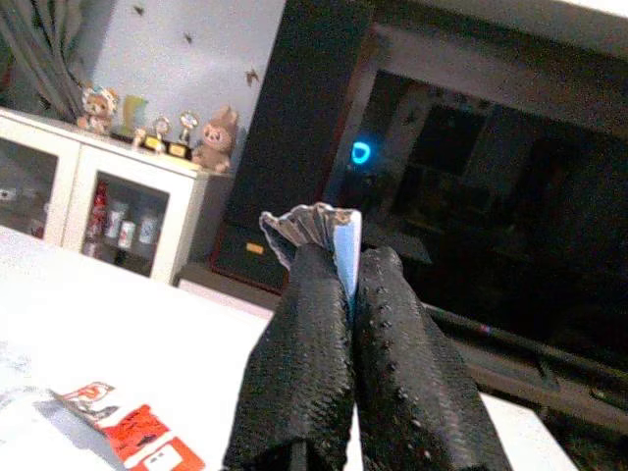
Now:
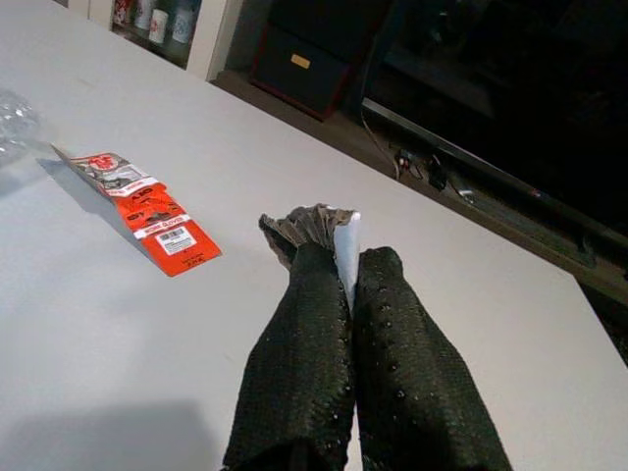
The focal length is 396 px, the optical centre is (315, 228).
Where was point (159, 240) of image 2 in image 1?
[147, 465]
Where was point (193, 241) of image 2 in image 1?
[179, 459]
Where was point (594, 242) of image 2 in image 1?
[553, 366]
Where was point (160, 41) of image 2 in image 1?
[128, 246]
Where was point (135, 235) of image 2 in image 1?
[125, 464]
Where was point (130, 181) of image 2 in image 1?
[117, 407]
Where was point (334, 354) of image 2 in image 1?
on the gripper
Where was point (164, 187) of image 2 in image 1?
[148, 408]
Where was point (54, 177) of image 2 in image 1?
[48, 418]
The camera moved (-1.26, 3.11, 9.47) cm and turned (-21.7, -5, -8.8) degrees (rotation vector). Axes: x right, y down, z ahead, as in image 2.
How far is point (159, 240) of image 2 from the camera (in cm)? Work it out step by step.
In image 1: (147, 465)
Lens distortion: small
With the camera's turn undone = (147, 465) rotated by (21.7, 5, 8.8) degrees = (185, 268)
Shift in y = 268 − 240 = 28 px
Pixels from centre = 268 − 228 = 40 px
Depth = (focal length × move down − pixels from centre × move ahead) ÷ shift = (396 × 3.11 − 40 × 9.47) ÷ 28 = (1231.56 − 378.8) ÷ 28 = 852.76 ÷ 28 = 30.5 cm
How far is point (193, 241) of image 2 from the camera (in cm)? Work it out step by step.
In image 1: (179, 459)
Lens distortion: small
With the camera's turn undone = (179, 459) rotated by (21.7, 5, 8.8) degrees = (212, 268)
Shift in y = 268 − 241 = 27 px
Pixels from centre = 268 − 228 = 40 px
Depth = (focal length × move down − pixels from centre × move ahead) ÷ shift = (396 × 3.11 − 40 × 9.47) ÷ 27 = (1231.56 − 378.8) ÷ 27 = 852.76 ÷ 27 = 31.6 cm
